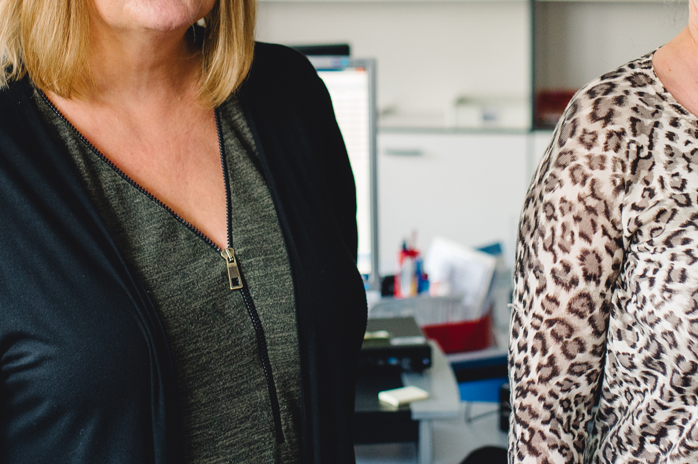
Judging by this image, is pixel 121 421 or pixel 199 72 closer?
pixel 121 421

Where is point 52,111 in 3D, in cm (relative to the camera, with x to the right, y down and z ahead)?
(-31, -13, 125)

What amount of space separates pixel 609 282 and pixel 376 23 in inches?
112

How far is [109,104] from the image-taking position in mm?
1289

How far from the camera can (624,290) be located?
115 cm

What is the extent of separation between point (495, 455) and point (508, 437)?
0.30 metres

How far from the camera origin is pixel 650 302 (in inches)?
44.3

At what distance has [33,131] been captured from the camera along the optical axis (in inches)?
47.3

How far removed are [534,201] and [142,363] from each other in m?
0.42

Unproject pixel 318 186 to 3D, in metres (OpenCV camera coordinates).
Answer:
(-0.03, -0.05, 1.36)

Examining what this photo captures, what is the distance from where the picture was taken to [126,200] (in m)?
1.24

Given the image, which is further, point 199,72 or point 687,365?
point 199,72

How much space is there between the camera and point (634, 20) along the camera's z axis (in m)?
3.77

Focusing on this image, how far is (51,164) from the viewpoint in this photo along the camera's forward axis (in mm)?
1190

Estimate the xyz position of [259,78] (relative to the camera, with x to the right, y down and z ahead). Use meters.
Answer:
(-0.11, -0.19, 1.41)

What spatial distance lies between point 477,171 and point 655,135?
2.43 m

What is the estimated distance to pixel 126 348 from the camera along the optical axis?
1.14m

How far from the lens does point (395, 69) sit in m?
3.92

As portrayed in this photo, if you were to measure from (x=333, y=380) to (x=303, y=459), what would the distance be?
0.29 ft

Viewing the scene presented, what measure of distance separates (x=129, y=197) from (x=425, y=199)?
2451 millimetres
